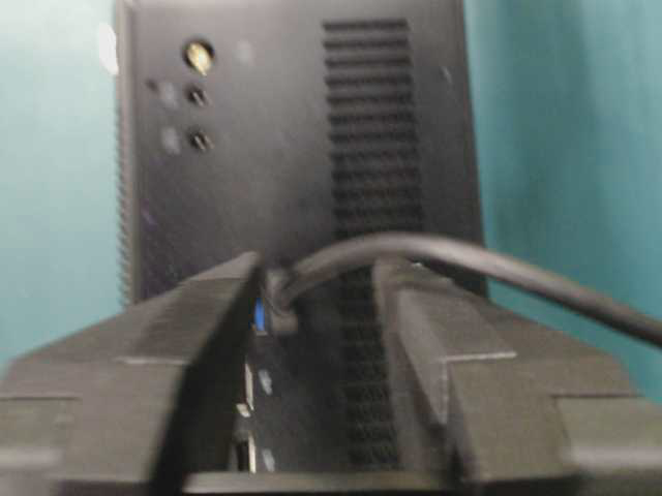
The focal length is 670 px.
pixel 298,162 depth:
22 cm.
distance between pixel 298,162 and pixel 644,155:
23 cm.
pixel 644,155 z-depth:
37 cm.
3D distance between pixel 308,88 and pixel 332,461:
12 cm.
depth to pixel 308,88:
23 cm.
Euclidean pixel 342,127–pixel 132,62:
7 cm.
pixel 249,69 depth estimate:
23 cm.
pixel 332,461 distance from viewpoint:
21 cm.
